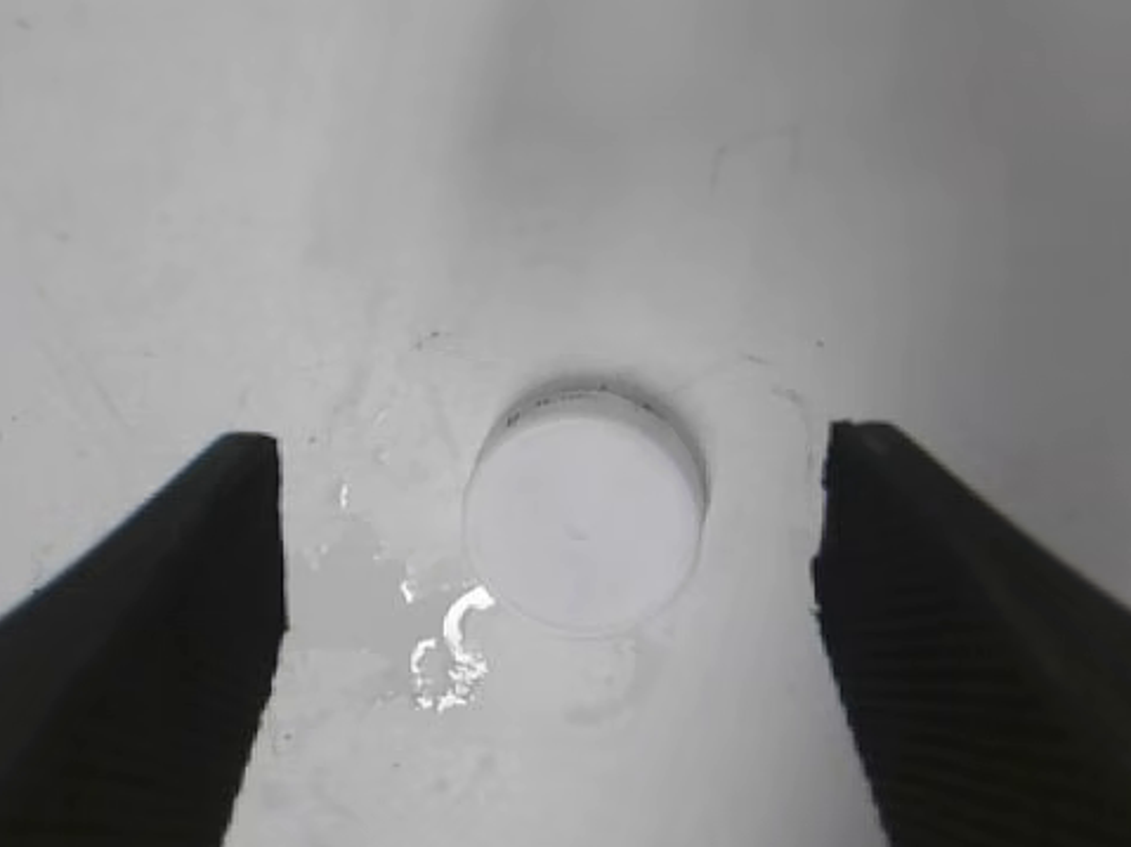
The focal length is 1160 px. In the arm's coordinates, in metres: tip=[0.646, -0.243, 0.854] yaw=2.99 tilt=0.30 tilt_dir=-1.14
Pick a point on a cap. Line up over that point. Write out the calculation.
Cap: at (584, 517)
Spot straight below the gripper: (617, 349)
Error right in the picture ≈ -0.003 m
Error up in the picture ≈ -0.024 m
Picture right, in the arm's axes = (cos(yaw), sin(yaw)) = (cos(2.99), sin(2.99)) = (-0.989, 0.151)
Picture up, in the arm's axes = (-sin(yaw), cos(yaw)) = (-0.151, -0.989)
Move = error right × picture right + error up × picture up = -0.003 × (-0.989, 0.151) + (-0.024) × (-0.151, -0.989) = (0.007, 0.023) m
Goal = tip + move = (0.646, -0.243) + (0.007, 0.023) = (0.653, -0.220) m
Length of the move = √(0.007² + 0.023²) = 0.024 m
Lined up before moving (within 0.02 m)? 0.024 ≥ 0.02, so no
